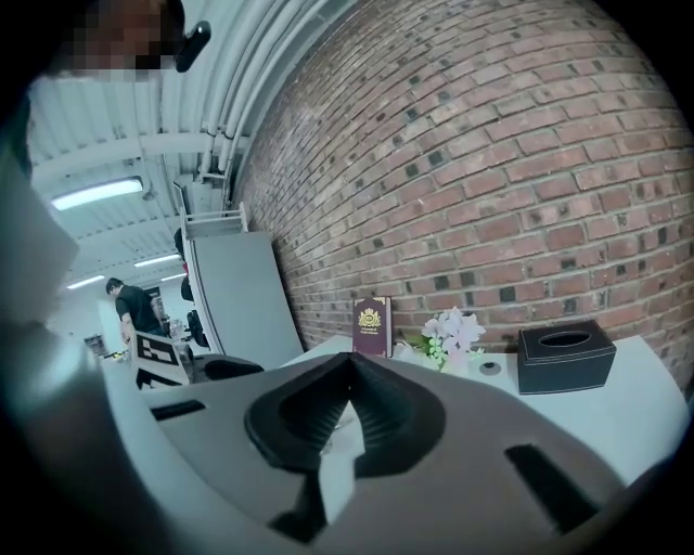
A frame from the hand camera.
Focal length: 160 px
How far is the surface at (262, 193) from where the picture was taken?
1184 mm

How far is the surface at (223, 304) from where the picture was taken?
806 mm

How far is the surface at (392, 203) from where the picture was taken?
502 mm

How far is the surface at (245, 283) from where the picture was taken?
917 mm

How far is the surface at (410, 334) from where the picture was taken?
564 mm

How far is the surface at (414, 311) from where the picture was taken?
533 mm

